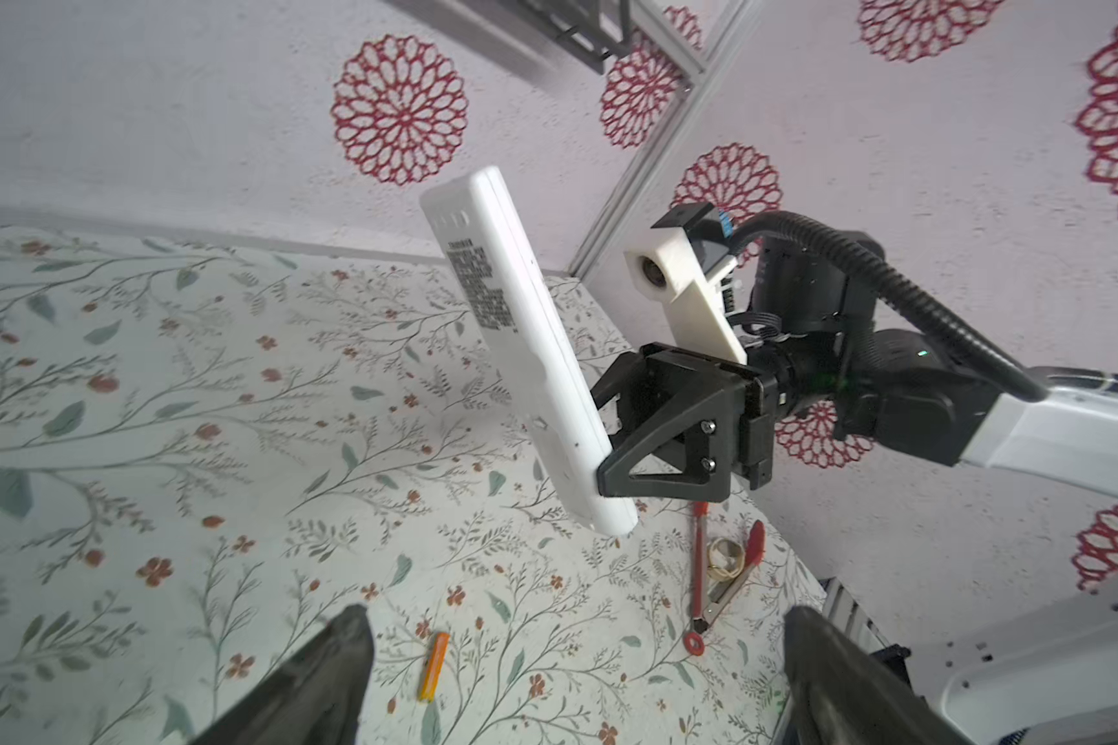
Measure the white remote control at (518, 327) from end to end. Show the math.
Actual size ≈ 17.2 cm
Opposite edges: (457, 180), (603, 532)
Size in pixels = √((603 - 457)² + (532 - 180)²) = 381 px
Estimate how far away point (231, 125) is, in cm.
45.0
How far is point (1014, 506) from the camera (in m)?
0.586
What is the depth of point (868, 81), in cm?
62.9
